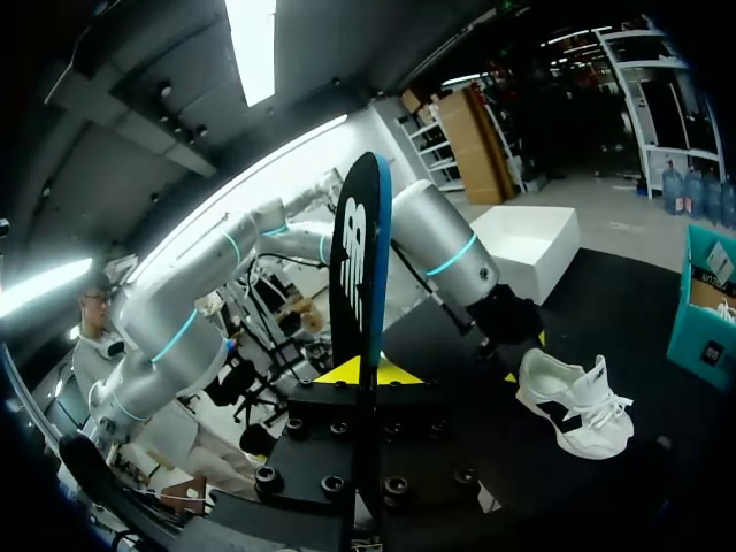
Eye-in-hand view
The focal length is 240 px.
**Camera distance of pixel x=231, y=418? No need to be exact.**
210 cm

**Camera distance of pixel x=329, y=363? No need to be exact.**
199 cm

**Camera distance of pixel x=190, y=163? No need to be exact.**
278 cm

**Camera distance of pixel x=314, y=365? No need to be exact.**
186 cm

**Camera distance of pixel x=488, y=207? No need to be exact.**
320 cm

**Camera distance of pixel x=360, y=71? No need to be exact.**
392 cm

